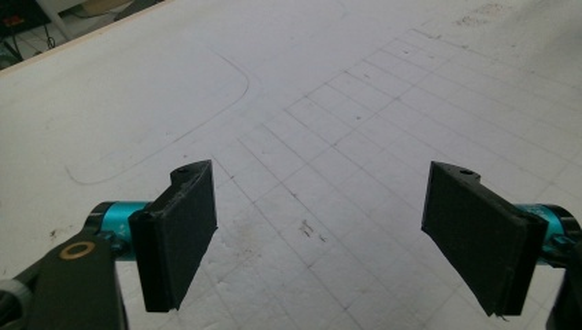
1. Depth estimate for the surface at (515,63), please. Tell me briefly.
About 20.9 centimeters.
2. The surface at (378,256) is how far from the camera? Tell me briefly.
13.8 centimeters from the camera.
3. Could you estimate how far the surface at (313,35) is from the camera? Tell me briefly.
Roughly 26.7 centimeters.
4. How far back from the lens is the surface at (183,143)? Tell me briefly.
I'd estimate 20.2 centimeters.
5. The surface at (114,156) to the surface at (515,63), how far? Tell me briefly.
28.7 centimeters
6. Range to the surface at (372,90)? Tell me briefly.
It's roughly 21.1 centimeters from the lens.
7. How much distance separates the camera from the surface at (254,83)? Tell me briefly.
Approximately 23.4 centimeters.
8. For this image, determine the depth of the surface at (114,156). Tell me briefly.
Roughly 20.4 centimeters from the viewpoint.
